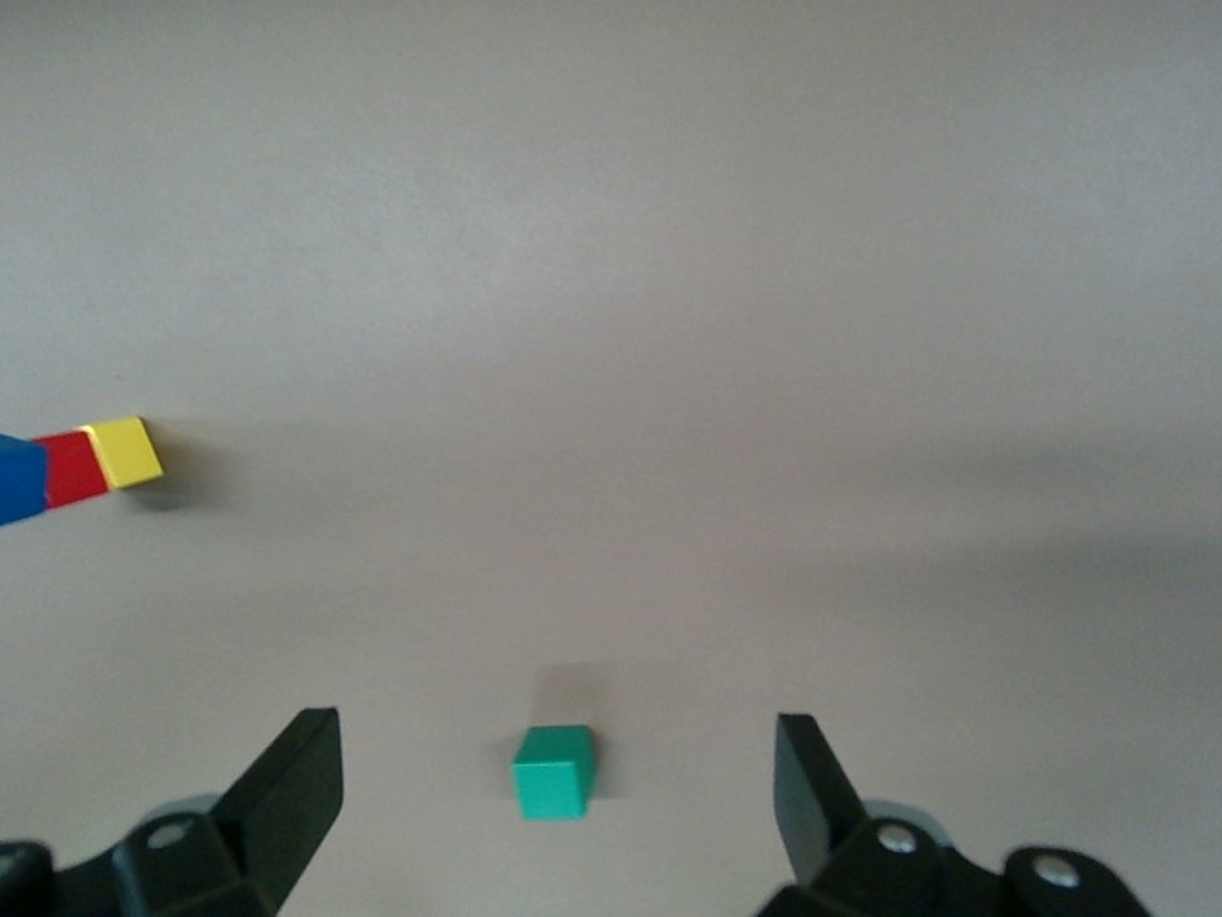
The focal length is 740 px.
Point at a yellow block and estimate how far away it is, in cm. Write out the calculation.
Location: (128, 463)
Edges: (110, 421), (135, 483)
Span in the image = sqrt((135 - 110)^2 + (483 - 421)^2) = 67 px
Physical span: about 5.0 cm
Depth = focal length * physical span / span in the image = 740 * 5.0 / 67 = 55.2 cm
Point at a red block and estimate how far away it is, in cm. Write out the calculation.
Location: (73, 472)
Edges: (65, 434), (78, 500)
Span in the image = sqrt((78 - 65)^2 + (500 - 434)^2) = 67 px
Physical span: about 4.8 cm
Depth = focal length * physical span / span in the image = 740 * 4.8 / 67 = 53.0 cm
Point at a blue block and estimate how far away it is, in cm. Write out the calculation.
Location: (23, 459)
Edges: (23, 442), (23, 516)
Span in the image = 516 - 442 = 74 px
Physical span: about 4.9 cm
Depth = focal length * physical span / span in the image = 740 * 4.9 / 74 = 49.0 cm
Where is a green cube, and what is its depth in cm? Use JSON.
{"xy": [554, 765], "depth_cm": 53.9}
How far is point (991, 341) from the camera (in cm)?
48.0
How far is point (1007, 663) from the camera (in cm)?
52.2
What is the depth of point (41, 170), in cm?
55.4
